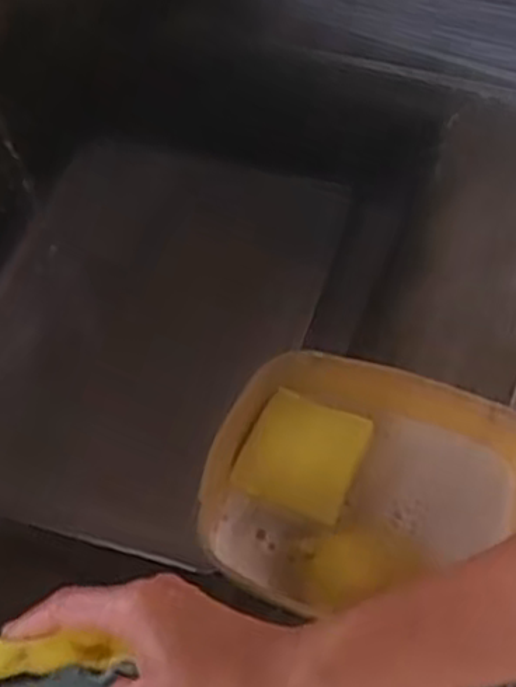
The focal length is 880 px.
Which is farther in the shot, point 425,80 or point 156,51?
point 156,51

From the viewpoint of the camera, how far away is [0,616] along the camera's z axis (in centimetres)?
73.2

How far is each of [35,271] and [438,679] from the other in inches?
25.87

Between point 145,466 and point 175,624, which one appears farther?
point 145,466

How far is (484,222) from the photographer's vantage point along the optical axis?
103.3 centimetres

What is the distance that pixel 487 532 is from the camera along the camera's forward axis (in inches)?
23.26

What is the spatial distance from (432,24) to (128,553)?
580 mm

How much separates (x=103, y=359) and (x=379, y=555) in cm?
46.5

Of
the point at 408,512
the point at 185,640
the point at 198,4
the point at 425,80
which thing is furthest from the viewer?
the point at 198,4

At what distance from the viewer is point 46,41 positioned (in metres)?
1.097

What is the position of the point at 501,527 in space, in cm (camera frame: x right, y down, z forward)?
(16.3, 12.3, 59.0)

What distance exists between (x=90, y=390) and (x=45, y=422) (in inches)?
2.31

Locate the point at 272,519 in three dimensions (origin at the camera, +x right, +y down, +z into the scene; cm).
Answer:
(1.1, 11.8, 60.9)

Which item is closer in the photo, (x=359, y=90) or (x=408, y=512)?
(x=408, y=512)

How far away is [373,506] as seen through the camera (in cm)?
60.7

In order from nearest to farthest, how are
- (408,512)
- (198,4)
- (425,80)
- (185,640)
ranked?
(185,640) → (408,512) → (425,80) → (198,4)

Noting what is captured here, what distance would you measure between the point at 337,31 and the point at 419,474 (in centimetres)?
53.1

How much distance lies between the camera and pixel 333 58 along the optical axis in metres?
0.955

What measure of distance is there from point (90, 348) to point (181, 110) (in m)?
0.359

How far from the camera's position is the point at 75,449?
918 mm

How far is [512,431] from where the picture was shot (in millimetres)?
587

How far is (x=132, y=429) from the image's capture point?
0.957 metres

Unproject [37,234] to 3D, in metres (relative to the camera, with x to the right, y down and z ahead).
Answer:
(-0.225, -0.112, 0.920)
